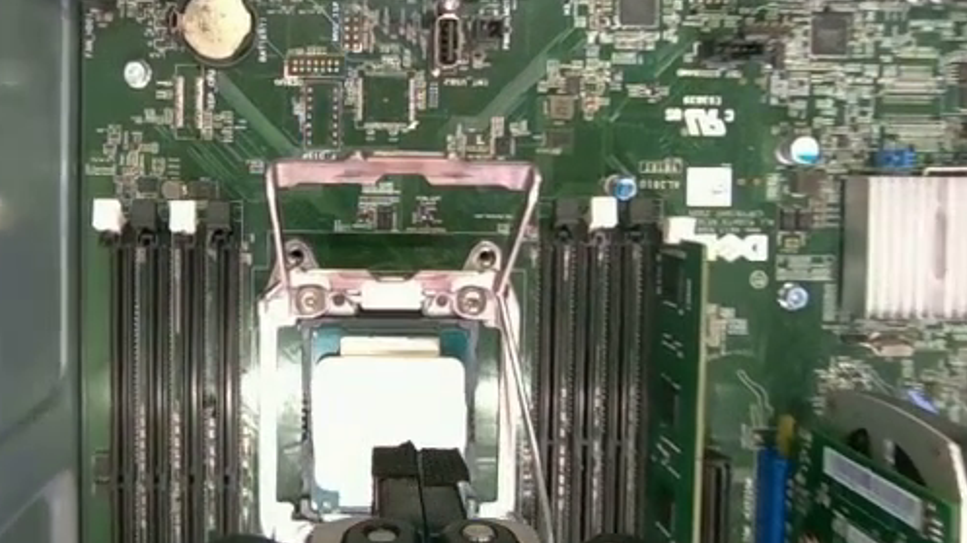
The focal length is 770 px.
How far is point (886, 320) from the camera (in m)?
0.225
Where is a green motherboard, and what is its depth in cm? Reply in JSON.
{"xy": [693, 102], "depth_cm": 23.1}
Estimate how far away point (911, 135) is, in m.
0.232
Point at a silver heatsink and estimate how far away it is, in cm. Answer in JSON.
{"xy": [923, 232], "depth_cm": 22.4}
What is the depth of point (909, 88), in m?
0.232
